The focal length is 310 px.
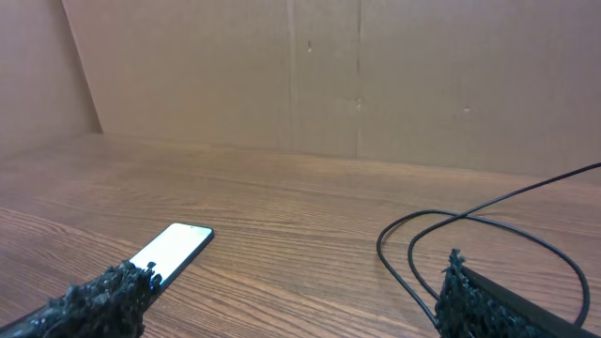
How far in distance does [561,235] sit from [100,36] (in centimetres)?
106.3

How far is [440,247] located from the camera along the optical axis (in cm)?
38.2

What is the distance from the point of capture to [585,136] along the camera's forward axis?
48.4cm

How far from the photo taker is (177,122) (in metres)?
0.82

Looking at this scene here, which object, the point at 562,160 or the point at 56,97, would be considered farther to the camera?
the point at 56,97

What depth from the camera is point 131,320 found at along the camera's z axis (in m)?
0.09

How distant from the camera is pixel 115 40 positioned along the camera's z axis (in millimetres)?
800

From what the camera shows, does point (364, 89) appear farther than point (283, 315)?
Yes

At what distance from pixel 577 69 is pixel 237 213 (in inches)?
22.25

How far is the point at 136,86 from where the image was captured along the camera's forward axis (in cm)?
83.1

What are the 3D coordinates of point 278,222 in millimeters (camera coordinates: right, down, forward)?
(-29, 82, 458)

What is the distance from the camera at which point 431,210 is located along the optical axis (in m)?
0.45

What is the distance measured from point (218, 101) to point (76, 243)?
1.393 ft

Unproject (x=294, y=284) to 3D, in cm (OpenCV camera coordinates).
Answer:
(-0.4, 13.2, 34.2)

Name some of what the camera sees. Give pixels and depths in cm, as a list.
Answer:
- phone [173,249]: 40.1 cm
- charger [492,222]: 41.8 cm

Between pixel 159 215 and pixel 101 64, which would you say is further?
pixel 101 64

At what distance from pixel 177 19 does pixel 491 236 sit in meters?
0.75

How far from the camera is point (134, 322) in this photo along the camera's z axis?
0.285 feet
